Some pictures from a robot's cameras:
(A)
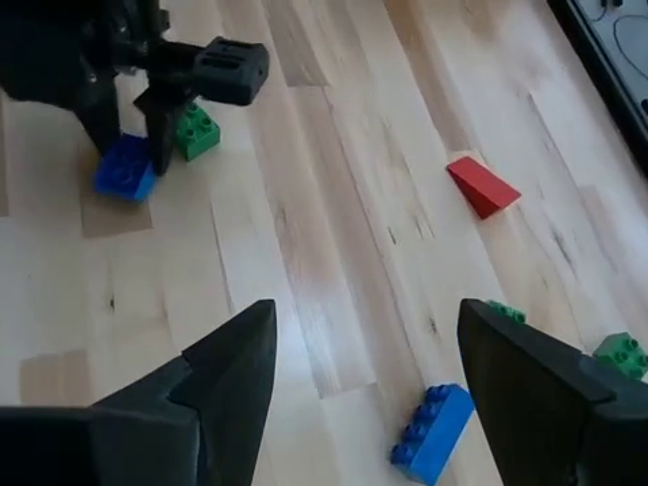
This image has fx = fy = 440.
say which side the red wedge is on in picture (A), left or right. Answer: right
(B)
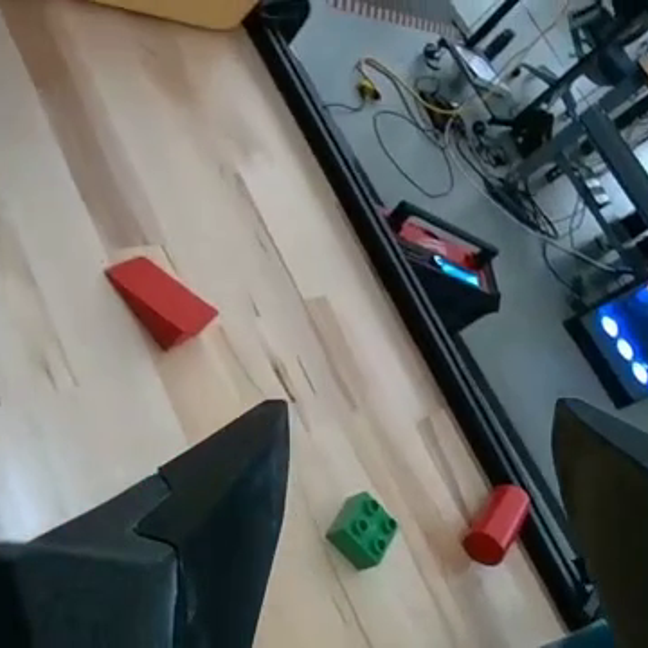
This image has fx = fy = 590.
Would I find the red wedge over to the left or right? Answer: left
